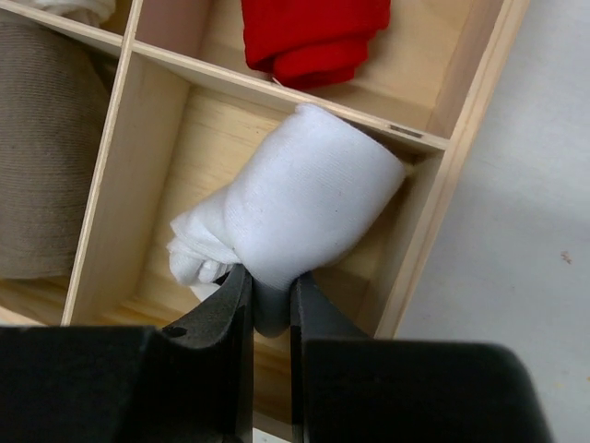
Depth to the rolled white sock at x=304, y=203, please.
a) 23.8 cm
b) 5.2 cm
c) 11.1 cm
c

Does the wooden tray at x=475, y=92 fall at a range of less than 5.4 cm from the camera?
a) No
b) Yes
a

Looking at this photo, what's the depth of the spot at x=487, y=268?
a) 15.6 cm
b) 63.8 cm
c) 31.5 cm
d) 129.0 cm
a

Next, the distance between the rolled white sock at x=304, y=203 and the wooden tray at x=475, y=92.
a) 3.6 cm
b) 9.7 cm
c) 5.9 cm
c

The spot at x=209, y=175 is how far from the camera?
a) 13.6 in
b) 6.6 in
b

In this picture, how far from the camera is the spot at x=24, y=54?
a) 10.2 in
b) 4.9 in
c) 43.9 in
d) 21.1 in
b

